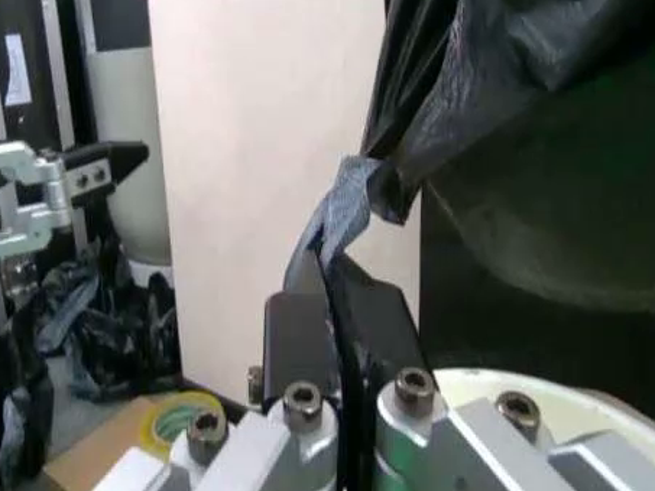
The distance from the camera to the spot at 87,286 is 103.5 cm.
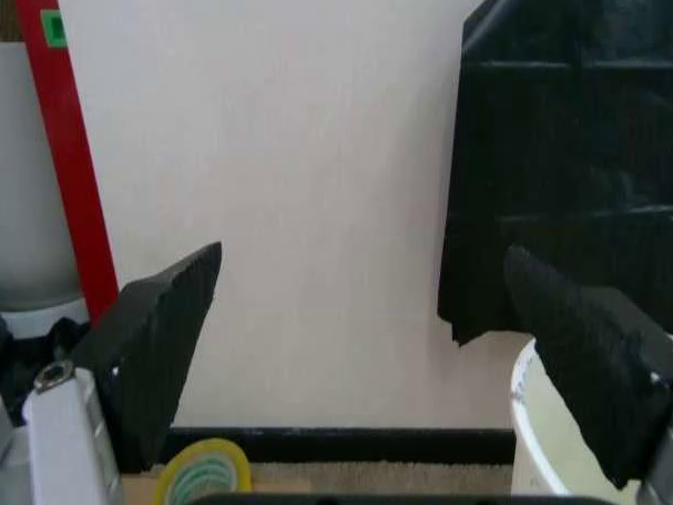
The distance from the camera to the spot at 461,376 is 53.9 cm.
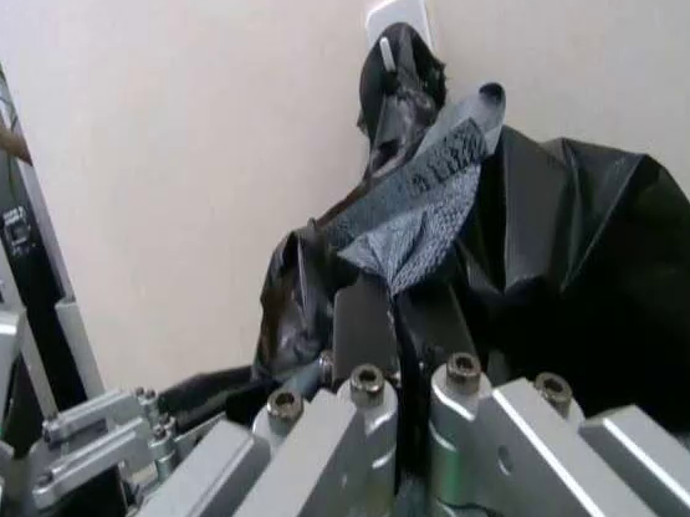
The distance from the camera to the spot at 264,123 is 41.0 cm.
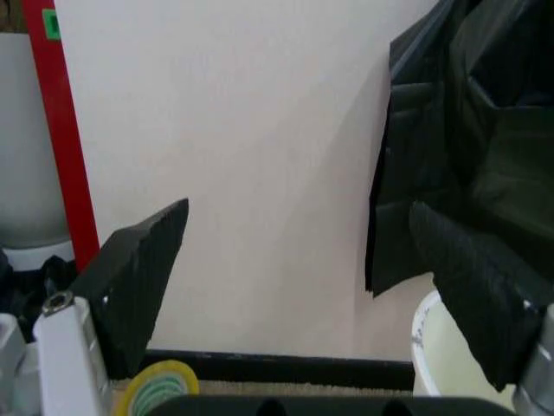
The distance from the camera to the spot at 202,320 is 53.6 cm.
